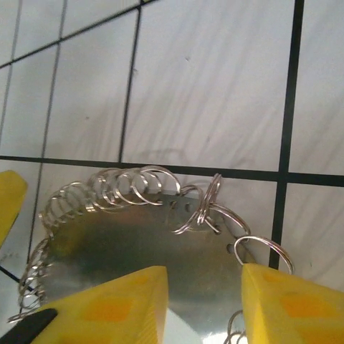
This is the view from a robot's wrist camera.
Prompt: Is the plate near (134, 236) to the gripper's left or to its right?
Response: Left!

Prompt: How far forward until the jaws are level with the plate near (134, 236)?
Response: It's 5.2 cm.

